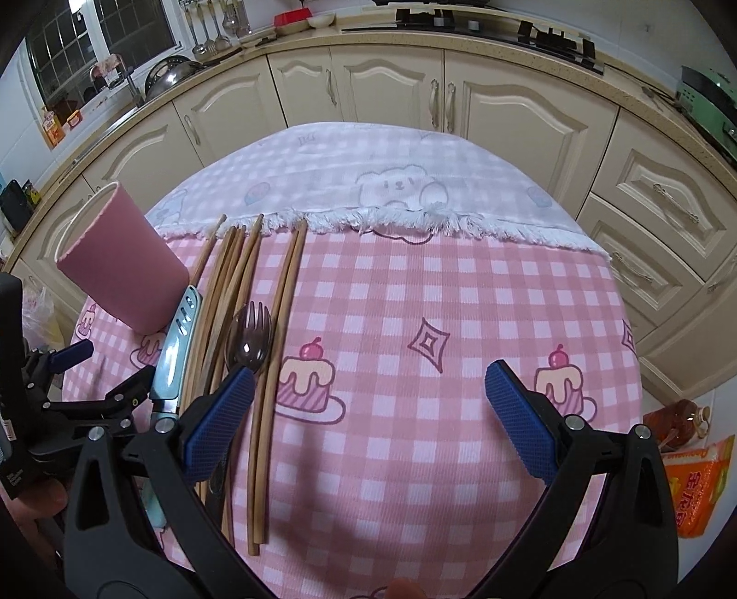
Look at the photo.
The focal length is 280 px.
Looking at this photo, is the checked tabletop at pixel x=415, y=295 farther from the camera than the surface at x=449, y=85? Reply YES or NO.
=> NO
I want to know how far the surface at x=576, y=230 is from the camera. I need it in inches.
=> 7.7 inches
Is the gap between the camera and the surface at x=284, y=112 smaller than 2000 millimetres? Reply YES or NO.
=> YES
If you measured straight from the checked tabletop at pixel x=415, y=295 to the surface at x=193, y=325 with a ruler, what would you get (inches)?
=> 6.5 inches
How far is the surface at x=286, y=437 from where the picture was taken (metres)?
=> 0.140 metres
